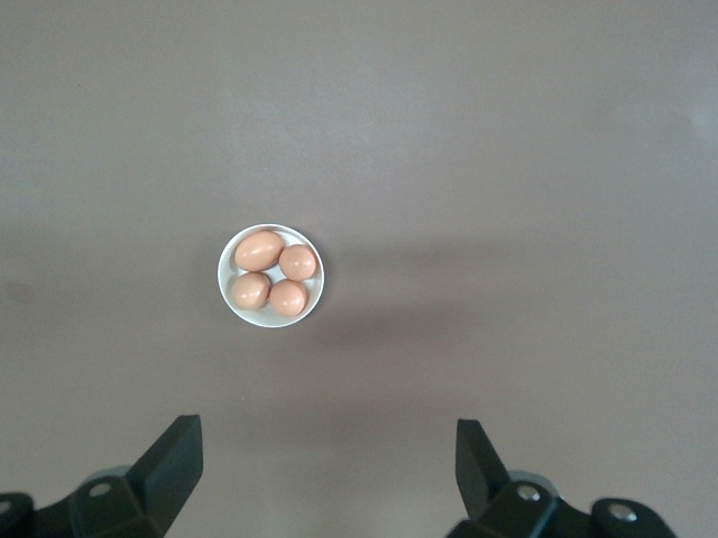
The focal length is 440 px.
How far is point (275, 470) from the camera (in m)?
0.58
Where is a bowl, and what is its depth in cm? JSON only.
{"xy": [265, 316], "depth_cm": 50.5}
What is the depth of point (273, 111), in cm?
49.7
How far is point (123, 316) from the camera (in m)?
0.54
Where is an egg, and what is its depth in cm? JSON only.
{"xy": [287, 296], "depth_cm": 49.2}
